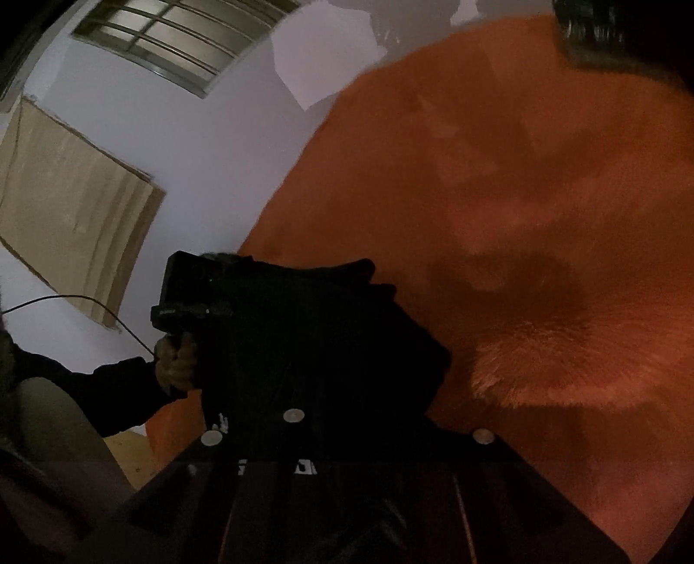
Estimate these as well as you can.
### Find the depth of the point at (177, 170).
73.1 centimeters

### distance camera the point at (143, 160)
65.2 centimeters

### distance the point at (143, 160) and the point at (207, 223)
36.7 centimeters

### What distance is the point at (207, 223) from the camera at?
83.8 centimeters

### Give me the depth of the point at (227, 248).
89.7 centimeters

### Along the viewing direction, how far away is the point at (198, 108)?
69.5 centimeters

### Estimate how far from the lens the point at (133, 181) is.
65.5 centimeters

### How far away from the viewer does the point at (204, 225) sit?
83.4 centimeters

